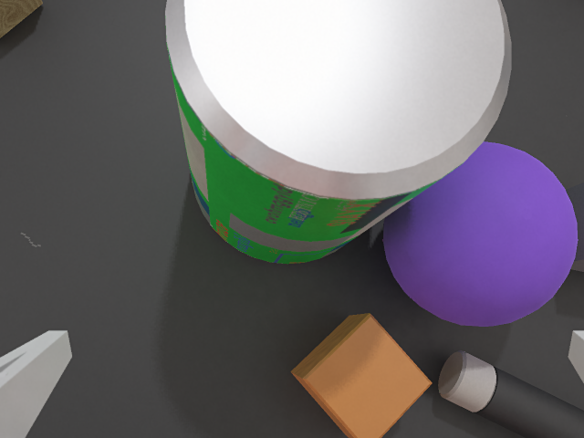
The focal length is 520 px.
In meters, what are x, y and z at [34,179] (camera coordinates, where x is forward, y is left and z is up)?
(0.198, 0.096, 0.015)

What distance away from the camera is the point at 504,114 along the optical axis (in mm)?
231

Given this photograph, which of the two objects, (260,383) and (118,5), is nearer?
(260,383)

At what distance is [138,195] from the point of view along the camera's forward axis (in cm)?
20.2

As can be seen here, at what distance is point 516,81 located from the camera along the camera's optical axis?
0.773 feet

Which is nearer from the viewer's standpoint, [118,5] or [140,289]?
[140,289]

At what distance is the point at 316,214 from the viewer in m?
0.116

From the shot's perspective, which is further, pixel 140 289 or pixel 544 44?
pixel 544 44

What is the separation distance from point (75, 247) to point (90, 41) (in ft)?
0.274

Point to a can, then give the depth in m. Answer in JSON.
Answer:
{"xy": [328, 110], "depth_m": 0.100}

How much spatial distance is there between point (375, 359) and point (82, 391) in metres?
0.103

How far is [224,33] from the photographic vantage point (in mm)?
101

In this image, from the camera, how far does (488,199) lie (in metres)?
0.153

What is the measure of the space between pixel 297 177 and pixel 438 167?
2.8 cm

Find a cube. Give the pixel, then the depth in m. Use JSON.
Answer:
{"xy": [361, 378], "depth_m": 0.169}

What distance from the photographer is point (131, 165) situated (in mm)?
204

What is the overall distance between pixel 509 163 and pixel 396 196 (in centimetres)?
7.3

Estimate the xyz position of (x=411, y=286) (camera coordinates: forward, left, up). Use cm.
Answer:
(17.2, -4.0, -2.2)

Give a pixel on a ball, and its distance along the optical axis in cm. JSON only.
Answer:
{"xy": [484, 239], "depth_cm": 15.2}

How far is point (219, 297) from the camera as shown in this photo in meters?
0.198
